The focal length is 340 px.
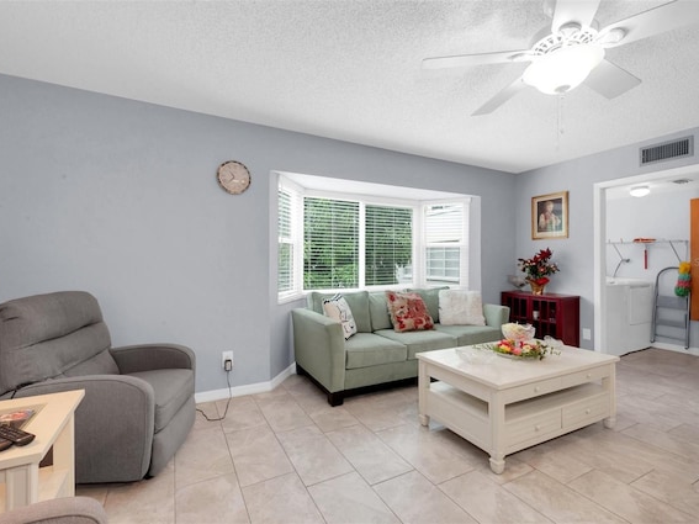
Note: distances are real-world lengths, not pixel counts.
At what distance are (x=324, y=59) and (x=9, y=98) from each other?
219 cm

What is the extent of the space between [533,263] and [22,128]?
16.8ft

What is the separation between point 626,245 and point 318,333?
5263 millimetres

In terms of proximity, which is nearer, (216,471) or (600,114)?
(216,471)

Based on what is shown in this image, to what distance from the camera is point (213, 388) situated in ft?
9.60

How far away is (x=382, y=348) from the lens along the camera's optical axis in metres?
3.05

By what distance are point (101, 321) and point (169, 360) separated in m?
0.54

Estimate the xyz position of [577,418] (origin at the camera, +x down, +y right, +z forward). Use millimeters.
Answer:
(1040, 1513, 2280)

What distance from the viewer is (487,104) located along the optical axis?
6.92 ft

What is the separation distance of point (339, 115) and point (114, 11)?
164cm

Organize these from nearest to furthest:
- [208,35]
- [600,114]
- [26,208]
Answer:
[208,35] < [26,208] < [600,114]

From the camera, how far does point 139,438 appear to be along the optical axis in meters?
1.73

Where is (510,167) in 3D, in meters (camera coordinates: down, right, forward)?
(-1.28, 2.16, 4.59)

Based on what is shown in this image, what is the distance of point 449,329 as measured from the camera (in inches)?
146

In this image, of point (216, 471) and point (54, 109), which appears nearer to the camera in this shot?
point (216, 471)

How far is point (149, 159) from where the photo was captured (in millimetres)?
2686

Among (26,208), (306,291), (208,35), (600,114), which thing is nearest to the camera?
(208,35)

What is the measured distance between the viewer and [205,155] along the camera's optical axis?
2.89 meters

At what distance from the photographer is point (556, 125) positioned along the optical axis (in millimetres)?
3184

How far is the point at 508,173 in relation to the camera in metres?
4.86

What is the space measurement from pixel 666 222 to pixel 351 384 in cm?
516

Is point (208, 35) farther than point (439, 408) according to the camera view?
No

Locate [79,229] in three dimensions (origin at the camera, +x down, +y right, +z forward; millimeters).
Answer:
(-238, -2001, 2478)
